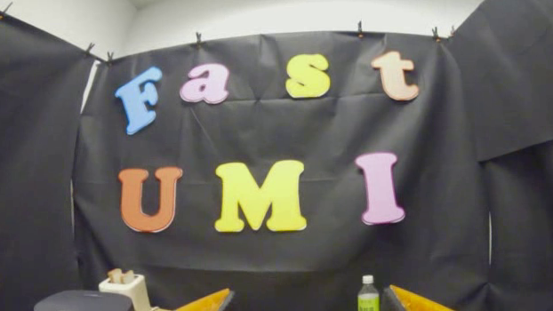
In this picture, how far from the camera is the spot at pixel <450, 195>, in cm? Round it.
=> ~94 centimeters
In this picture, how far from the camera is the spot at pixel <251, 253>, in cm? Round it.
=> ~103 centimeters
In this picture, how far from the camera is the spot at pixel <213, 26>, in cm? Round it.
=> ~197 centimeters
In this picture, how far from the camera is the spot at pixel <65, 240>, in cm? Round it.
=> ~94 centimeters
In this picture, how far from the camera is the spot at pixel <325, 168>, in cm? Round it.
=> ~111 centimeters
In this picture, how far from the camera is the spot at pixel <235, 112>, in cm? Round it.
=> ~124 centimeters
